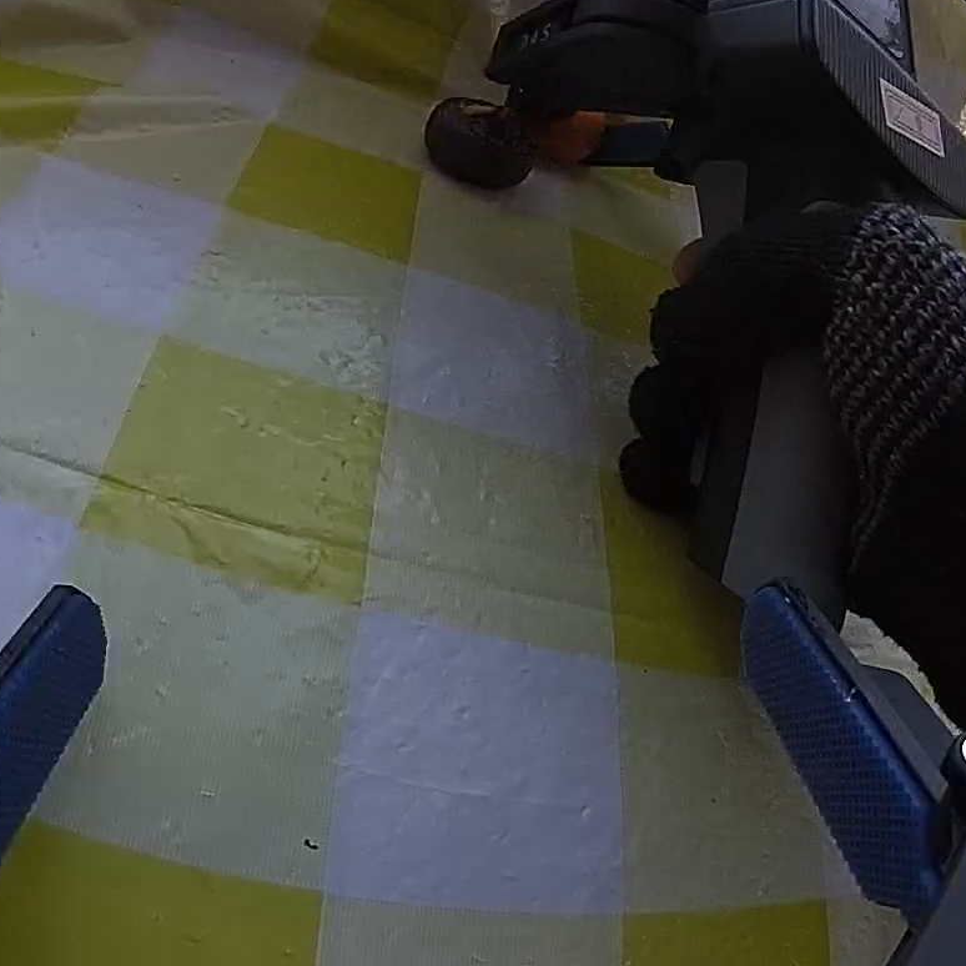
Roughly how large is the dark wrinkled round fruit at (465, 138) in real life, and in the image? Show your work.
Physical size ≈ 4.0 cm
Edges: (426, 127), (533, 158)
Apparent size = √((533 - 426)² + (158 - 127)²) = 111 px
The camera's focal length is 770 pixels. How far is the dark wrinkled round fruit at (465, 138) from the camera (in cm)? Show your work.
Depth = focal length × physical size / apparent size = 770 × 4.0 / 111 = 27.7 cm
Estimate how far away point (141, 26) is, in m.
0.266
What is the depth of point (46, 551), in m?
0.130
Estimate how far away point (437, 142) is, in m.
0.269
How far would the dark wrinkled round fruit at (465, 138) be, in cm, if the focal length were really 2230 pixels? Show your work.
Depth = focal length × physical size / apparent size = 2230 × 4.0 / 111 = 80.4 cm
